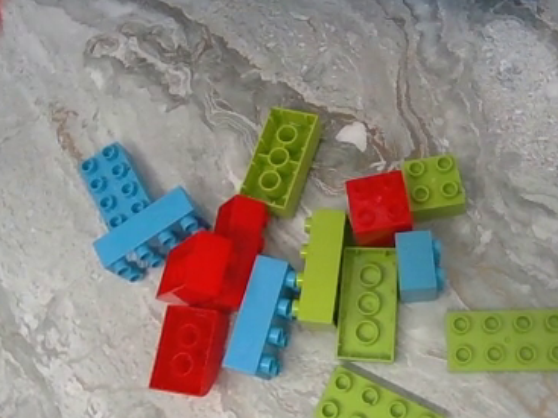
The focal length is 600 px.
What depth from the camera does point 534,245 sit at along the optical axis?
32.9 cm

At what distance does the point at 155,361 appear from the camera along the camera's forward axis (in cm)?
33.3

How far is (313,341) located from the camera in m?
0.339

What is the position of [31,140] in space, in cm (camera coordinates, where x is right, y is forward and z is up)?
(-18.0, 44.2, 5.0)

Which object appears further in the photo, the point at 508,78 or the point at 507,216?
the point at 508,78

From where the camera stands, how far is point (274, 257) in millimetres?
364

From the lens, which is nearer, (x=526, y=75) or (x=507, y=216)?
(x=507, y=216)

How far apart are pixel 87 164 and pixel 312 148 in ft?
0.491

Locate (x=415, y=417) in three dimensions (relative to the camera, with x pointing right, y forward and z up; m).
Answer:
(0.071, 0.303, -0.108)

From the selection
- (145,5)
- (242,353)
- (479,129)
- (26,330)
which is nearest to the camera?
(242,353)

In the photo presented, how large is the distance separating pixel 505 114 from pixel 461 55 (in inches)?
2.05

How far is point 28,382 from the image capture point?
373 mm

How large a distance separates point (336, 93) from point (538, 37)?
0.135 m

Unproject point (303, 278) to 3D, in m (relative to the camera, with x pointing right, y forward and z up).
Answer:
(0.014, 0.323, -0.038)

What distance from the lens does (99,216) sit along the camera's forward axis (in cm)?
40.5

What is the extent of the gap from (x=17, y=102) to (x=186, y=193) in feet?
0.604

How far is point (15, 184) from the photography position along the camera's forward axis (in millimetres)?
431

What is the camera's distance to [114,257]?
354 mm

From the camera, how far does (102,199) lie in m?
0.381

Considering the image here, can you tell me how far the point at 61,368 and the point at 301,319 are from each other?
16.2 centimetres

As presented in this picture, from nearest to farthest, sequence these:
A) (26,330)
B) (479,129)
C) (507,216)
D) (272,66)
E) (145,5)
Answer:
(507,216)
(479,129)
(26,330)
(272,66)
(145,5)

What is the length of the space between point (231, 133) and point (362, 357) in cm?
17.5

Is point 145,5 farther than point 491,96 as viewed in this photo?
Yes
